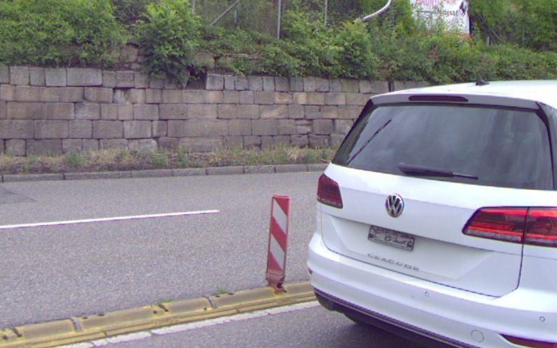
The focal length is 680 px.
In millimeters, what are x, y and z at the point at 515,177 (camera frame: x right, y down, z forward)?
(937, -1, 3035)

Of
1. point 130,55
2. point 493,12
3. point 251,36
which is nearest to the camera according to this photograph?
point 130,55

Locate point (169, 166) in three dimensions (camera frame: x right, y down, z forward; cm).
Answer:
(-189, -11, 1171)

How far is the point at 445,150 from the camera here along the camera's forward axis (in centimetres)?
292

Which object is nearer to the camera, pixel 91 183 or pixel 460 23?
pixel 91 183

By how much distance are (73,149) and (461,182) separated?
29.7ft

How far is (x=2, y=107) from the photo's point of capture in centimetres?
1037

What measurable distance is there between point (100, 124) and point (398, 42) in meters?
8.10

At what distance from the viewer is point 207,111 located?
13.0 metres

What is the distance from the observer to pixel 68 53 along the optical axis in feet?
37.1

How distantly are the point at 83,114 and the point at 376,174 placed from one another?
921cm

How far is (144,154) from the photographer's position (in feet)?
38.6

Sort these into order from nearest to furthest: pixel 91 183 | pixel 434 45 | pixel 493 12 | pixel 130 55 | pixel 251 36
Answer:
pixel 91 183
pixel 130 55
pixel 251 36
pixel 434 45
pixel 493 12

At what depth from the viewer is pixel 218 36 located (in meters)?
13.7

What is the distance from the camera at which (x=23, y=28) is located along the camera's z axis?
35.3 feet

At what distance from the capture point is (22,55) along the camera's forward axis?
10.7 meters

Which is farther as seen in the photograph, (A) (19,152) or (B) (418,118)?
(A) (19,152)

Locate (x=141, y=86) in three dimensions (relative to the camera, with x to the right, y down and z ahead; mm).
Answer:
(-2476, -1512, 12124)

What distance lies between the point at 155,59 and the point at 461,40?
8232mm

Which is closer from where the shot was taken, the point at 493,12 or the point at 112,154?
the point at 112,154

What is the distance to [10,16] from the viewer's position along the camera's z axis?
10.7 m

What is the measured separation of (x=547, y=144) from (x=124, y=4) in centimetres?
1109

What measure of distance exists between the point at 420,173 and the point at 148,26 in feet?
33.2
